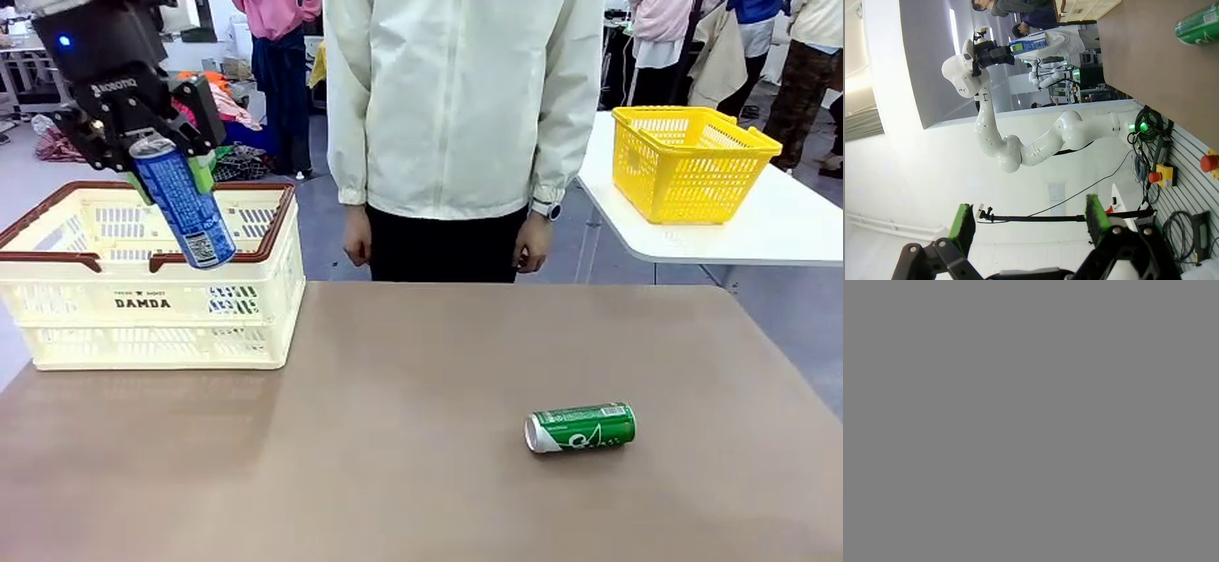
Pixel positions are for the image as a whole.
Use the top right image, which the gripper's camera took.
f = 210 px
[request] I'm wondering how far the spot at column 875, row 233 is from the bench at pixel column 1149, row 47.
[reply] About 4.04m, straight-line.
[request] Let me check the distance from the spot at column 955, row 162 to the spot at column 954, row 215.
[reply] Somewhere around 0.76m.
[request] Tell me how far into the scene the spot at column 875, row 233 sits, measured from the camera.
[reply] 2.59m.
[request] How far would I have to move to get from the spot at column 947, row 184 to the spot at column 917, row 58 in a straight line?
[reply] Best guess: 1.43m.
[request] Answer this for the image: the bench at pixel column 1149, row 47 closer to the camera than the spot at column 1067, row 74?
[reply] yes
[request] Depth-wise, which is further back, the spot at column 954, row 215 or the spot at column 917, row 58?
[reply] The more distant is the spot at column 954, row 215.
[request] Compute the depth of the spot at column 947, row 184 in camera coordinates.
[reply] About 2.21m.
